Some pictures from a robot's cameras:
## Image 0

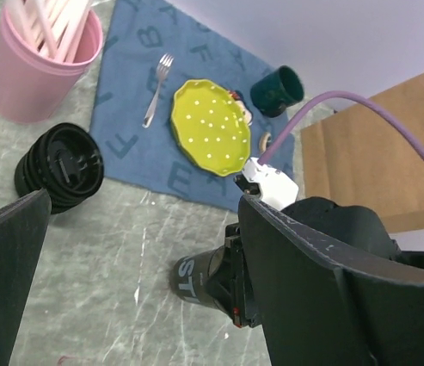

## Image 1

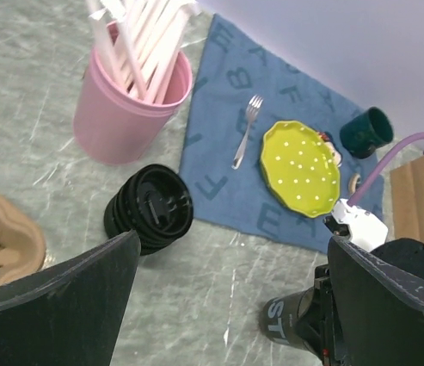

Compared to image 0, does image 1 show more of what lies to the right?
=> no
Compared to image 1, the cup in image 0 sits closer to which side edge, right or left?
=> left
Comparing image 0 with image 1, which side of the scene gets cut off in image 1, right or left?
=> right
